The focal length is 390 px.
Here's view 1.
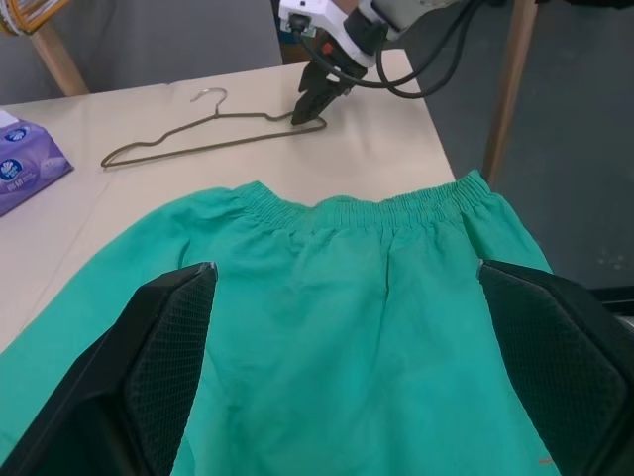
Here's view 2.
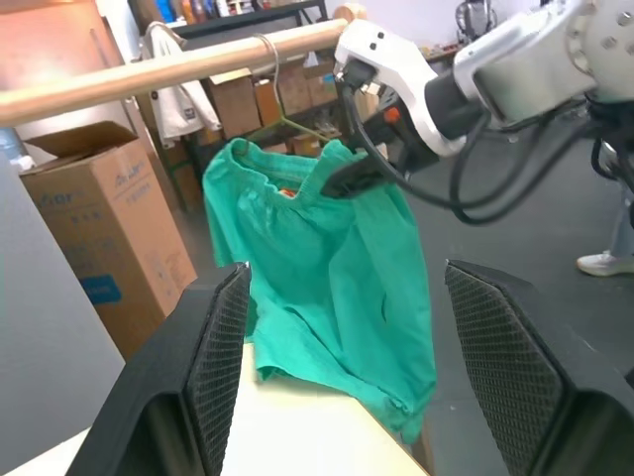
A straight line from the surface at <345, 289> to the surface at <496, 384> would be 0.321 m long.
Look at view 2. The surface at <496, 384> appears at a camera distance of 0.080 m.
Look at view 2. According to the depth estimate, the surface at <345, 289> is 0.400 m from the camera.
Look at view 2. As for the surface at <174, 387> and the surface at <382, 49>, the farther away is the surface at <382, 49>.
